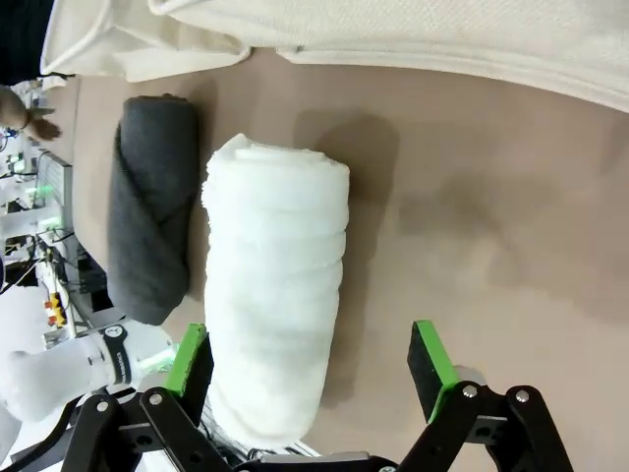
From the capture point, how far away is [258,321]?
7.79 inches

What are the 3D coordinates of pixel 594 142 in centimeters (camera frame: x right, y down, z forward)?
(14.0, -5.1, 13.4)

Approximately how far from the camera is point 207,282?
0.21 meters

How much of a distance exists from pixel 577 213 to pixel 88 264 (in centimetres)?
179.6

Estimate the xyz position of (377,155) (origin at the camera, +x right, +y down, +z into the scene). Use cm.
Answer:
(3.8, -5.3, 21.2)

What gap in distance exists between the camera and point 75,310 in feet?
4.69

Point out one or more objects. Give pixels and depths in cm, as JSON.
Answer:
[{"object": "white towel", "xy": [275, 295], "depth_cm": 19.4}, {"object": "grey towel", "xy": [152, 217], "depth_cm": 29.6}]

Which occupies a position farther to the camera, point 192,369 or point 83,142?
point 83,142

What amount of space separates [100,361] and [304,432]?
52.9 centimetres

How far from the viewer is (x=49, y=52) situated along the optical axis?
1.022 feet

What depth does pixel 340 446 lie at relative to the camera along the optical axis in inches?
10.38

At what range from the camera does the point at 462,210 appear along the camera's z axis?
0.18 m

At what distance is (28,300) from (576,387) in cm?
370.2

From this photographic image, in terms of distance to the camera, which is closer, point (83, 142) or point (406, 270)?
point (406, 270)

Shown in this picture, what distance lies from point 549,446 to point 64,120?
1.92 m

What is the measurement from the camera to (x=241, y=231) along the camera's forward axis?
0.609 ft

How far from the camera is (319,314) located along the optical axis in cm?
21.0

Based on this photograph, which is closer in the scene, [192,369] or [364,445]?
[192,369]
